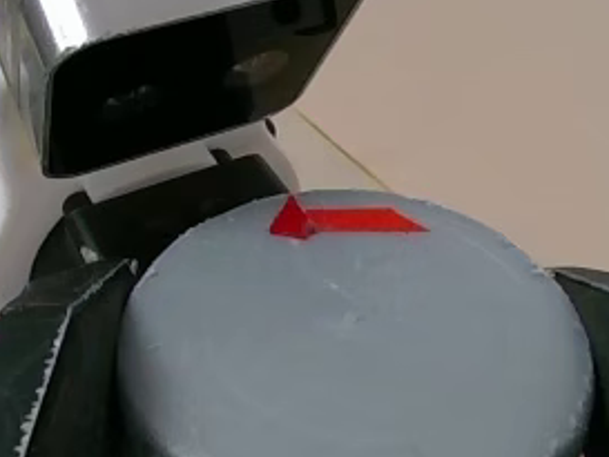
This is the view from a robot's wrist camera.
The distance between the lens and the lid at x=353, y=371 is 9 cm.
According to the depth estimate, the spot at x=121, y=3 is 9 cm from the camera.
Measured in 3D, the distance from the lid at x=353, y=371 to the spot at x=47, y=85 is 5 cm.
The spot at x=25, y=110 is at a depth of 11 cm.
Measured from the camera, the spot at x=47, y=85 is 10 cm away.
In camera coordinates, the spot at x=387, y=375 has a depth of 8 cm.
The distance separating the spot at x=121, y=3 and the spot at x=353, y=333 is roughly 4 cm.
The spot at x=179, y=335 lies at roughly 9 cm from the camera.
